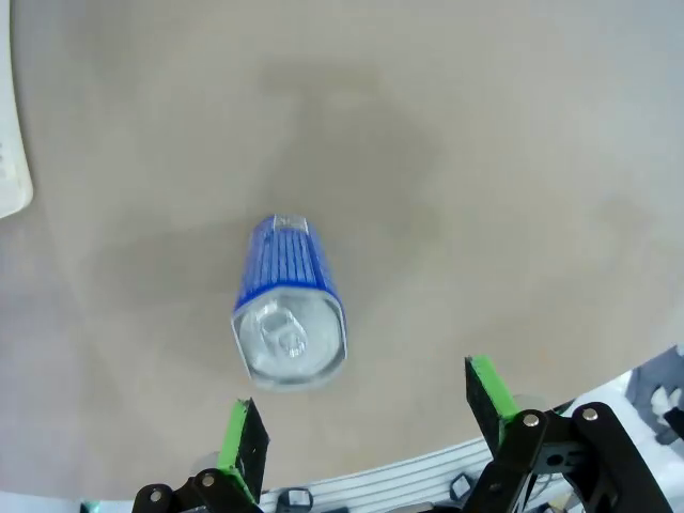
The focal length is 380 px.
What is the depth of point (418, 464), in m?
0.594
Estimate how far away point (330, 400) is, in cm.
35.3
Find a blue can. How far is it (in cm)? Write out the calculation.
Pixel: (289, 312)
Edges: (232, 320), (335, 286)
Span in pixels = √((335 − 232)² + (320 − 286)²) = 108 px
True span ≈ 4.7 cm
Depth = focal length × true span ÷ span in pixels = 380 × 4.7 ÷ 108 = 16.5 cm
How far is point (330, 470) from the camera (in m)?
0.393
